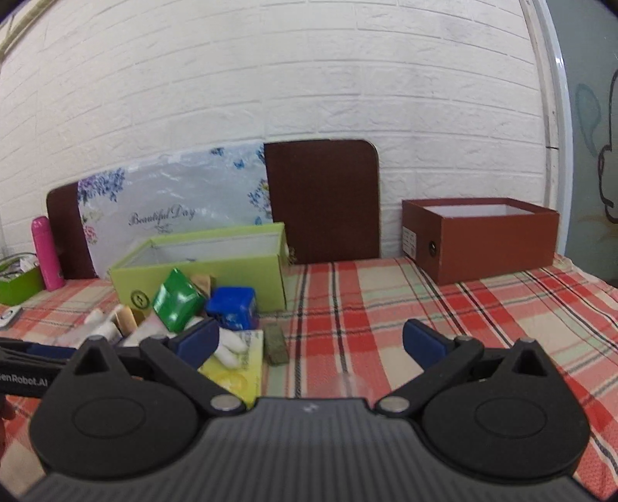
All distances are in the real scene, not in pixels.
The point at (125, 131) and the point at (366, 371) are 26.2 inches apart.
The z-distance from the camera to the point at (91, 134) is 19.9 inches.
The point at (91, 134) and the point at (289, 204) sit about 21.0 inches from each other.
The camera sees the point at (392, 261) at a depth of 20.8 inches.
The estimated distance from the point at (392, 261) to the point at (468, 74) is 18.2 inches.
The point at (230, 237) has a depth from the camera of 20.5 inches.
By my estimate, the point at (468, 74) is 18.9 inches from the camera.
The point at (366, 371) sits 11.1 inches from the camera.
